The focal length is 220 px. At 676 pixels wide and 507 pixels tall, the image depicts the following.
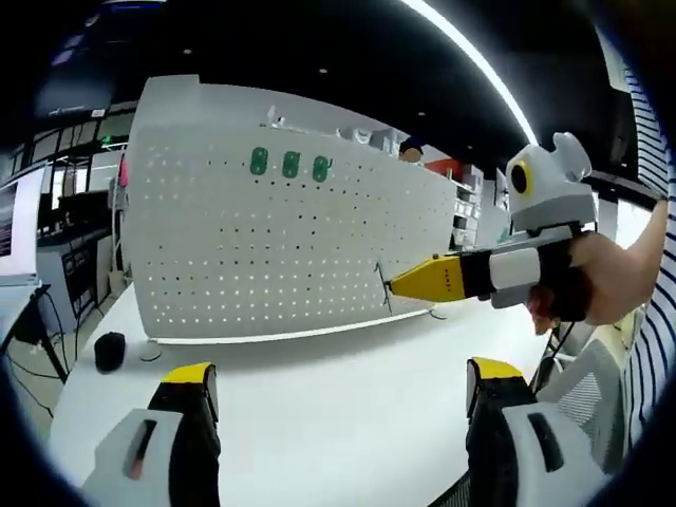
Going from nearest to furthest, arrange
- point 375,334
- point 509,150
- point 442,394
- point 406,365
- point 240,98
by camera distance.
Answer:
point 442,394 < point 406,365 < point 375,334 < point 240,98 < point 509,150

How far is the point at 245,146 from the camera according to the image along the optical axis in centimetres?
29.0

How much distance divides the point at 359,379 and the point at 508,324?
1.745 ft

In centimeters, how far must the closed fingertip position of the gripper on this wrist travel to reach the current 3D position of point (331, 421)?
18.9

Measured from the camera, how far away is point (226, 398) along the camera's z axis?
234 mm

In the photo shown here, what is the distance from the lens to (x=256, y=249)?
0.344m

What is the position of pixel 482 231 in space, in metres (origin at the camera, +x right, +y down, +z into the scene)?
(3.129, -0.618, 4.184)

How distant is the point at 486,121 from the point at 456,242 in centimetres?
230.1

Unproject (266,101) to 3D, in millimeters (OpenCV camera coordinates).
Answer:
(-961, -2073, 2285)

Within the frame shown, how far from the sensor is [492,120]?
236.8 centimetres

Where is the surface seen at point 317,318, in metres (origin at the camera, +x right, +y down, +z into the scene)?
(-0.045, 0.116, 0.433)

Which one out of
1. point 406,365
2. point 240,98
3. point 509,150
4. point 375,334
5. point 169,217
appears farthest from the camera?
point 509,150

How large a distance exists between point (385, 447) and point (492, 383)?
0.688 feet

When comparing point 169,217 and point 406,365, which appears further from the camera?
point 406,365

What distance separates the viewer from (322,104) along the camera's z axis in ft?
8.654

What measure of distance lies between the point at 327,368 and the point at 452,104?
348.9cm

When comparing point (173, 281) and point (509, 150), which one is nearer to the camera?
point (173, 281)

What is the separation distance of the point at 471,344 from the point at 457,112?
3.462 metres

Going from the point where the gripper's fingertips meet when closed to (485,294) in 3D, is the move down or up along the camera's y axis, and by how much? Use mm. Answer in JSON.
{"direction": "up", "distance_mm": 30}

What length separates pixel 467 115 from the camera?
246.1 centimetres

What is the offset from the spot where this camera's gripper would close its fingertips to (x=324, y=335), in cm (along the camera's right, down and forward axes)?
(-2.9, 10.4, 31.6)

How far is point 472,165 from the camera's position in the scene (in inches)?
154.75

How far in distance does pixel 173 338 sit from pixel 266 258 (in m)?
0.237

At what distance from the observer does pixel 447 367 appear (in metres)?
0.356

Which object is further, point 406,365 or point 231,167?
point 406,365

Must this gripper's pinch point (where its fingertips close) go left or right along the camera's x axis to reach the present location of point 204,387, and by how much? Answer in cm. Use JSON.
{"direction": "left", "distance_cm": 5.4}

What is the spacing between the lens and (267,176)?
0.321 metres
